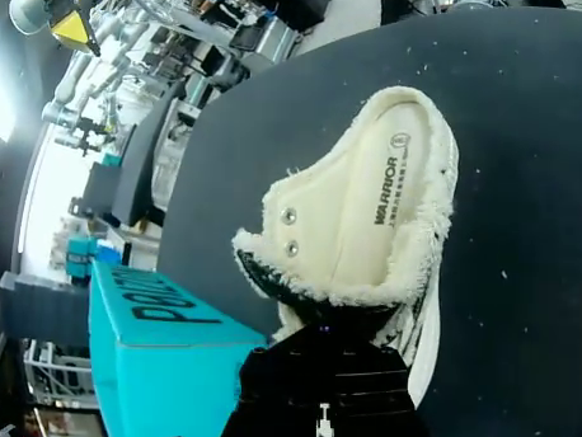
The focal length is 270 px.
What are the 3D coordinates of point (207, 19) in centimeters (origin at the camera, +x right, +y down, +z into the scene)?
(-79.4, -175.0, 181.6)

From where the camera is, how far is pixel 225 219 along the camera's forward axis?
1.235 feet

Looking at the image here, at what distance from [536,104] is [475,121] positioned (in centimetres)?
5.9

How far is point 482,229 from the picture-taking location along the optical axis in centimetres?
15.0

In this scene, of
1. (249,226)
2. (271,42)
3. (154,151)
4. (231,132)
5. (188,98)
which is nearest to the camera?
(249,226)

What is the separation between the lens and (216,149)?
1.520 feet

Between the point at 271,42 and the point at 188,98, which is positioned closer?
the point at 271,42

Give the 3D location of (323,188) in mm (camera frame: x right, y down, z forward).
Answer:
(21, -19, 171)

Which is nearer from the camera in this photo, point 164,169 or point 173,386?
point 173,386

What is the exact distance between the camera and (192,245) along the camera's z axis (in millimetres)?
435

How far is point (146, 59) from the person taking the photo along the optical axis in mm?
2791

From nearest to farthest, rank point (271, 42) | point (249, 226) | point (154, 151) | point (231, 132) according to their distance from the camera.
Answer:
point (249, 226) → point (231, 132) → point (154, 151) → point (271, 42)

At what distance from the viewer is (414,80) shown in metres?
0.215

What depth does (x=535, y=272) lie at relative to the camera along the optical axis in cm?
11.6

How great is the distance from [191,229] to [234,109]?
0.230 meters

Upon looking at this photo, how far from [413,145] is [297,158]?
153 mm

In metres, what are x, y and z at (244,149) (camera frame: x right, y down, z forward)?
(-0.071, -0.104, 0.391)

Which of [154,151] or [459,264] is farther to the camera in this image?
[154,151]

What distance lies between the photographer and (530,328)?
0.109 meters

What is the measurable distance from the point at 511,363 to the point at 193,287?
417 millimetres

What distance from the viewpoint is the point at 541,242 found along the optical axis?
11.7 cm

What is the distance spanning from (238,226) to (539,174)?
32.9 cm

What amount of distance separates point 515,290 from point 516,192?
2.67 inches
